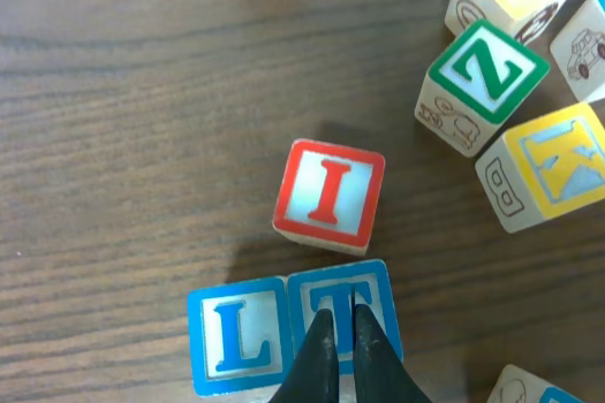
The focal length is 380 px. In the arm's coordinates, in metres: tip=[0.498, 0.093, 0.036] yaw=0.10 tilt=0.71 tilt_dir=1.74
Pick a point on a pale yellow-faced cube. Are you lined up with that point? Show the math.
Pale yellow-faced cube: at (551, 168)
Where the gripper would land if it went straight down: (341, 334)
Gap right in the picture ≈ 0.065 m
Gap up in the picture ≈ 0.051 m
Picture right, in the arm's axes = (cos(yaw), sin(yaw)) = (cos(0.10), sin(0.10)) = (0.995, 0.100)
Picture up, in the arm's axes = (-sin(yaw), cos(yaw)) = (-0.100, 0.995)
Move = gap right * picture right + gap up * picture up = 0.065 * (0.995, 0.100) + 0.051 * (-0.100, 0.995) = (0.060, 0.057) m
Target = tip + move = (0.498, 0.093) + (0.060, 0.057) = (0.558, 0.150) m
Length of the move = sqrt(0.060^2 + 0.057^2) = 0.083 m
Lined up (within 0.02 m)? 0.083 >= 0.02, so no
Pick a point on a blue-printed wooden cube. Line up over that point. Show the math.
Blue-printed wooden cube: at (241, 349)
Where the gripper would land if it went straight down: (341, 334)
Gap right in the picture ≈ -0.027 m
Gap up in the picture ≈ -0.002 m
Picture right, in the arm's axes = (cos(yaw), sin(yaw)) = (cos(0.10), sin(0.10)) = (0.995, 0.100)
Picture up, in the arm's axes = (-sin(yaw), cos(yaw)) = (-0.100, 0.995)
Move = gap right * picture right + gap up * picture up = -0.027 * (0.995, 0.100) + (-0.002) * (-0.100, 0.995) = (-0.027, -0.005) m
Target = tip + move = (0.498, 0.093) + (-0.027, -0.005) = (0.471, 0.088) m
Length of the move = sqrt((-0.027)^2 + (-0.005)^2) = 0.027 m
Already lined up (within 0.02 m)? 0.027 >= 0.02, so no
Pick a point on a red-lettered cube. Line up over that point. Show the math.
Red-lettered cube: at (333, 176)
Where the gripper would land if it went straight down: (341, 334)
Gap right in the picture ≈ -0.001 m
Gap up in the picture ≈ 0.048 m
Picture right, in the arm's axes = (cos(yaw), sin(yaw)) = (cos(0.10), sin(0.10)) = (0.995, 0.100)
Picture up, in the arm's axes = (-sin(yaw), cos(yaw)) = (-0.100, 0.995)
Move = gap right * picture right + gap up * picture up = -0.001 * (0.995, 0.100) + 0.048 * (-0.100, 0.995) = (-0.006, 0.048) m
Target = tip + move = (0.498, 0.093) + (-0.006, 0.048) = (0.492, 0.141) m
Length of the move = sqrt((-0.006)^2 + 0.048^2) = 0.048 m
Already lined up (within 0.02 m)? 0.048 >= 0.02, so no
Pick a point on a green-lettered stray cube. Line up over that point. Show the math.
Green-lettered stray cube: at (488, 70)
Where the gripper would land if it went straight down: (341, 334)
Gap right in the picture ≈ 0.049 m
Gap up in the picture ≈ 0.085 m
Picture right, in the arm's axes = (cos(yaw), sin(yaw)) = (cos(0.10), sin(0.10)) = (0.995, 0.100)
Picture up, in the arm's axes = (-sin(yaw), cos(yaw)) = (-0.100, 0.995)
Move = gap right * picture right + gap up * picture up = 0.049 * (0.995, 0.100) + 0.085 * (-0.100, 0.995) = (0.040, 0.089) m
Target = tip + move = (0.498, 0.093) + (0.040, 0.089) = (0.538, 0.182) m
Length of the move = sqrt(0.040^2 + 0.089^2) = 0.098 m
Already lined up (within 0.02 m)? 0.098 >= 0.02, so no
